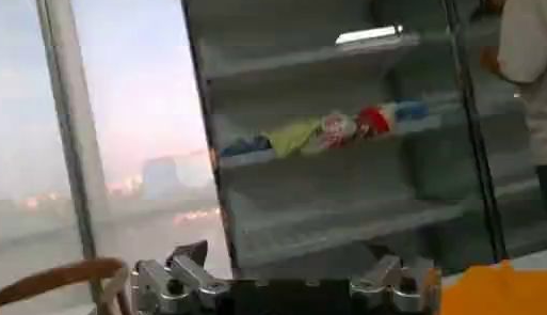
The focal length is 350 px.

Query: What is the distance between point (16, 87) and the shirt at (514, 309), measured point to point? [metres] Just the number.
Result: 2.08
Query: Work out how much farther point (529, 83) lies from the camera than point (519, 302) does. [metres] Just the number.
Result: 0.65
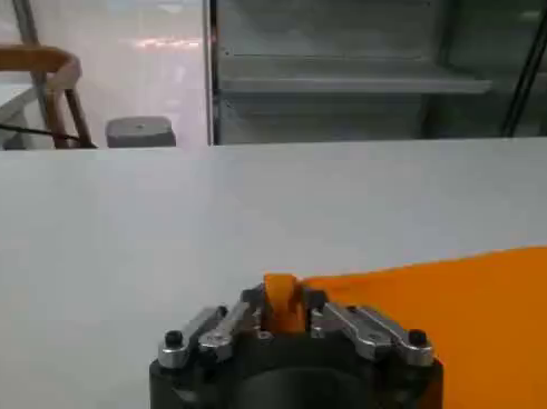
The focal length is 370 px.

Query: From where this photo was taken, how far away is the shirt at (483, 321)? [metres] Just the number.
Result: 0.22
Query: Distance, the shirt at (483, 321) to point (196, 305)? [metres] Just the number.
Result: 0.17
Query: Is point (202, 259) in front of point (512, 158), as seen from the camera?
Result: Yes
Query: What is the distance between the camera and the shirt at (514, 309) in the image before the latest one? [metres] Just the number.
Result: 0.48
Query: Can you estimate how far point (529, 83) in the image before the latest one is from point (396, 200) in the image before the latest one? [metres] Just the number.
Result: 0.76
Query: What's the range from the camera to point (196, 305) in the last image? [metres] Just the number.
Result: 0.22
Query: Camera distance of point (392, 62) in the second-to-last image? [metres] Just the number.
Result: 1.64
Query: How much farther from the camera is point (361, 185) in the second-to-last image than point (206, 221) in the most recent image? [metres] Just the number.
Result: 1.41
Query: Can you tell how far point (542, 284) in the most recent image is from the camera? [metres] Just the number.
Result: 0.25
